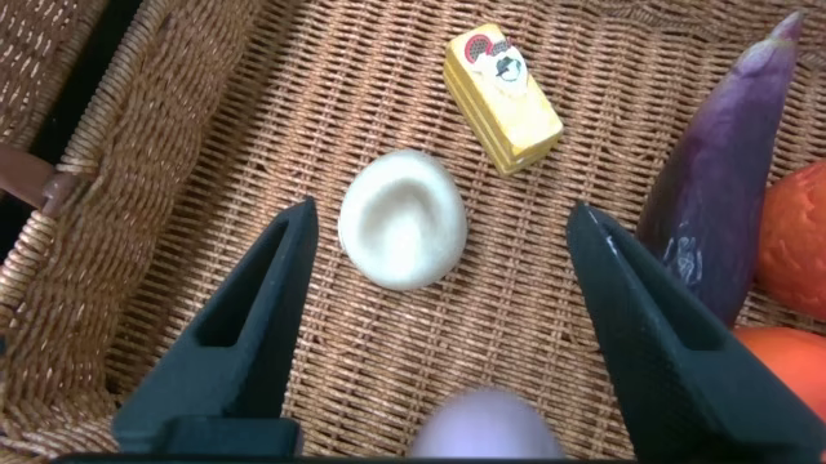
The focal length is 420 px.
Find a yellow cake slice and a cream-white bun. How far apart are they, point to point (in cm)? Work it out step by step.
Yellow cake slice: pixel (503, 101), depth ~ 18.5 cm
Cream-white bun: pixel (403, 217), depth ~ 18.4 cm
Offset in the image plane ~ 6.8 cm
Depth offset = 18.5 - 18.4 = 0.1 cm
Total distance = sqrt(offset in the image plane**2 + depth offset**2) = sqrt(6.8**2 + 0.1**2) = 6.8 cm
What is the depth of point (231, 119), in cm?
22.4
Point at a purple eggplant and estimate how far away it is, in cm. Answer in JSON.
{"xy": [724, 192], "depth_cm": 17.3}
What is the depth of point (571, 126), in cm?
22.4
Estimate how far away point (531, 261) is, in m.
0.210
